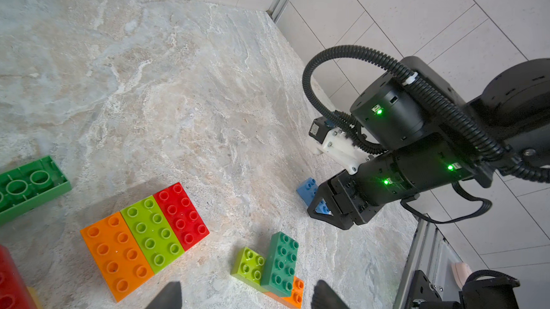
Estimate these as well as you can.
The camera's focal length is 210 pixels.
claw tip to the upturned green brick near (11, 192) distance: 22 cm
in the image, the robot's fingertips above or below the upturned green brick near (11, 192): below
